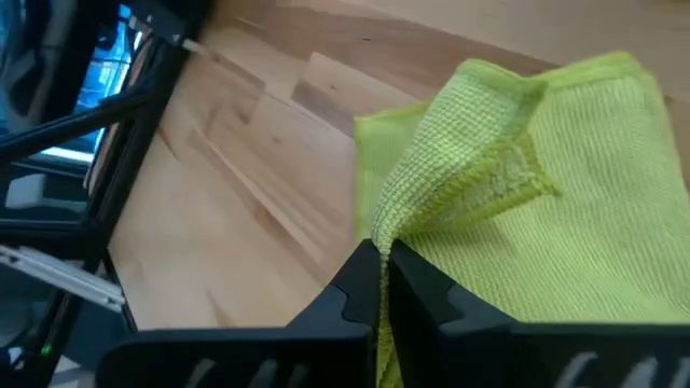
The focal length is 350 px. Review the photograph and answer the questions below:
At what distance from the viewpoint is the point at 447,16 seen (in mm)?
218

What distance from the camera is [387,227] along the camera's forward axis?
11.3 centimetres

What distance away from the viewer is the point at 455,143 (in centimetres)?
10.8

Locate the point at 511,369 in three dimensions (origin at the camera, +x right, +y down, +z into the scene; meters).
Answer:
(0.017, 0.019, 0.038)

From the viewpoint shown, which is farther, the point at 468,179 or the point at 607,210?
the point at 607,210

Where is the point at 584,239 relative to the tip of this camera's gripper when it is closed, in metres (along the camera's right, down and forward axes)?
(0.088, 0.000, 0.037)

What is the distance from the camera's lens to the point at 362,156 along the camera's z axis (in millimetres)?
235

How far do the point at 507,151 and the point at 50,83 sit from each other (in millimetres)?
818

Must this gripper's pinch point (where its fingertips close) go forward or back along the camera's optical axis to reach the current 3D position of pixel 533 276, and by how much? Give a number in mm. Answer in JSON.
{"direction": "forward", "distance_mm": 37}

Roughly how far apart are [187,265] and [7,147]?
230mm

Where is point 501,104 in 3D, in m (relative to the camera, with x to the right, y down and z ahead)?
(0.046, -0.028, 0.105)

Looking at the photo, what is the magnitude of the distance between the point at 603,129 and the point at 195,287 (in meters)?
0.34

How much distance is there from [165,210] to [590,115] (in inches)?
16.03

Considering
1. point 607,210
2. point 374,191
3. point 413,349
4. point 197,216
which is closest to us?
point 413,349

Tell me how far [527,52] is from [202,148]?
1.038 feet

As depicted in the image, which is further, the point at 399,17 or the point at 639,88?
the point at 399,17

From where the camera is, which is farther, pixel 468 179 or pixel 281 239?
pixel 281 239

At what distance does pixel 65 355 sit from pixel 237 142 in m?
0.48

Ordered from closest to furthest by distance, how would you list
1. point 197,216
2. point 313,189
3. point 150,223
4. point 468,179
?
point 468,179 < point 313,189 < point 197,216 < point 150,223

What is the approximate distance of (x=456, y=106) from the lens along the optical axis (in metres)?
0.11

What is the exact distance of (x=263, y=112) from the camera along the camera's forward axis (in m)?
0.32

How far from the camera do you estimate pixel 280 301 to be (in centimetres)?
26.6

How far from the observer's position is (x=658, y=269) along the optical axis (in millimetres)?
133

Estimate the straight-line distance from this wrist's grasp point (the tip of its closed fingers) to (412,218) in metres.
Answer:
0.01

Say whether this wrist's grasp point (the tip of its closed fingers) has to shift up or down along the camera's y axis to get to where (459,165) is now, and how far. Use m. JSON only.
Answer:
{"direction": "up", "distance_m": 0.028}

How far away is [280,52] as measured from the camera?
0.32 m

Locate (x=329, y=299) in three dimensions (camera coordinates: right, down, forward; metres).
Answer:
(-0.004, 0.020, 0.068)
